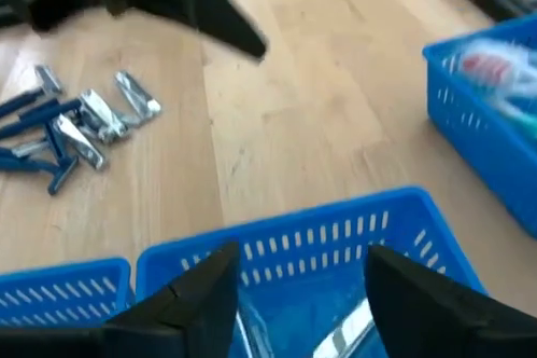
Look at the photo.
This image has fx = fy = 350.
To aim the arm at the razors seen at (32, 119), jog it 240 millimetres left and 7 millimetres up.
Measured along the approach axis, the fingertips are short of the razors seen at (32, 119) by 246 millimetres.
